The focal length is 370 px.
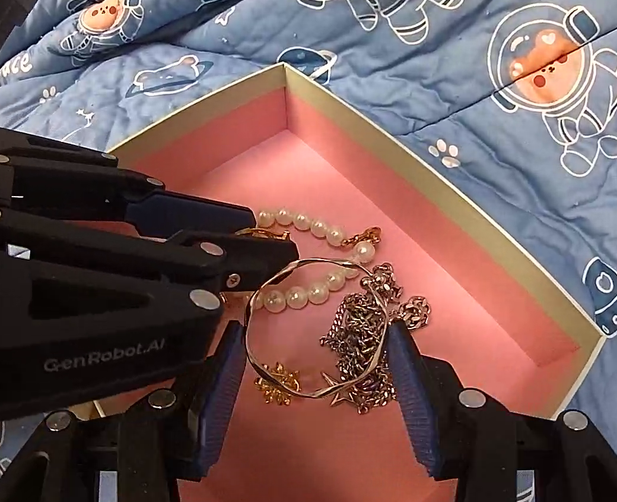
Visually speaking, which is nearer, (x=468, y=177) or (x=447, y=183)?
(x=447, y=183)

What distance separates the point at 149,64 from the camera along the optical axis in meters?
0.249

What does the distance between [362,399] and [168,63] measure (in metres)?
0.272

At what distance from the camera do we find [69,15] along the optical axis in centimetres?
22.9

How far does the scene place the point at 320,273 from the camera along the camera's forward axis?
0.168 metres

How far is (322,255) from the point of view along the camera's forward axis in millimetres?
172

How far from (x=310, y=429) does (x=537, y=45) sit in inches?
8.93

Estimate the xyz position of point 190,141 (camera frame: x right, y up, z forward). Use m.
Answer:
(-0.061, 0.056, 0.175)

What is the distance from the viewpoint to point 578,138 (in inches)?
6.32

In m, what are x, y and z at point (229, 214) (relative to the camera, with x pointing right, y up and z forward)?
(-0.033, 0.015, 0.149)

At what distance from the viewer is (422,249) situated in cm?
17.3

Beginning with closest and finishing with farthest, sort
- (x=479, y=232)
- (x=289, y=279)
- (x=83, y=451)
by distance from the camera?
(x=83, y=451), (x=479, y=232), (x=289, y=279)

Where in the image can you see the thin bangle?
[309, 324]

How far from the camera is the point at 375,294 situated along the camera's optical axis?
159 millimetres

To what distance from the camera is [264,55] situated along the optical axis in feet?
0.806

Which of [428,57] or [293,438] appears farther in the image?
[428,57]

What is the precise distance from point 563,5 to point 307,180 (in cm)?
18.2

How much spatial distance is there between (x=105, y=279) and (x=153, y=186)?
7.3cm
